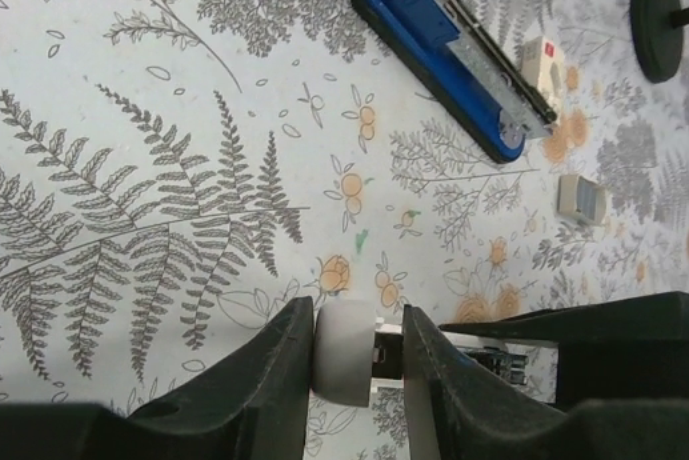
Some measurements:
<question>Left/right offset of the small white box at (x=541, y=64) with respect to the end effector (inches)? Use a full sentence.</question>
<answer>The lateral shift required before the jaws line up with the small white box at (x=541, y=64) is 4.7 in right.</answer>
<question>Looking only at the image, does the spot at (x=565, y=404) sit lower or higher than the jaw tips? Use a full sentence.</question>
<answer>In the image, the spot at (x=565, y=404) appears lower than the jaw tips.</answer>
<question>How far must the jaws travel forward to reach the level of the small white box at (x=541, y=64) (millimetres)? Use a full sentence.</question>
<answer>The remaining forward travel before the fingers are even with the small white box at (x=541, y=64) is 233 mm.</answer>
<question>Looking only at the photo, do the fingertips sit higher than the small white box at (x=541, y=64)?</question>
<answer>No.</answer>
